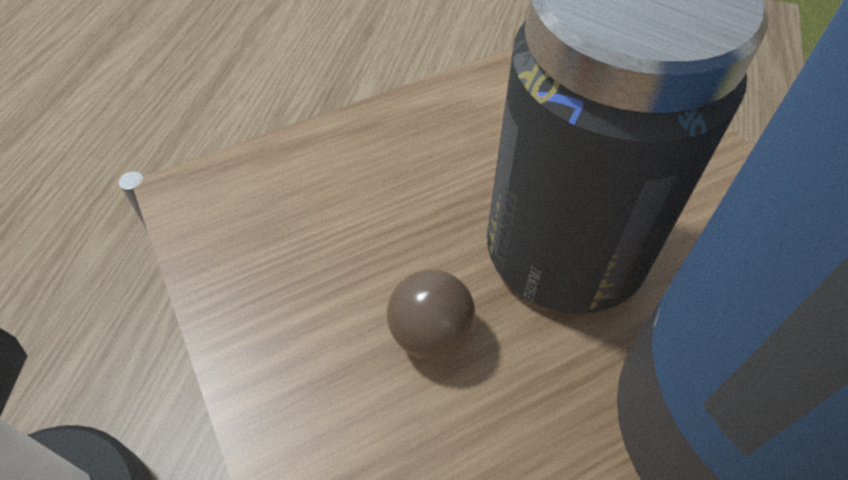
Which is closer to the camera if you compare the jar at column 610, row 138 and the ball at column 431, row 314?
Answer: the jar
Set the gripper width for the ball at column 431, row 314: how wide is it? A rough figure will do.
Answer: ~0.03 meters
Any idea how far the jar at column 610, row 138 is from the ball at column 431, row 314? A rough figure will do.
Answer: ~0.08 meters
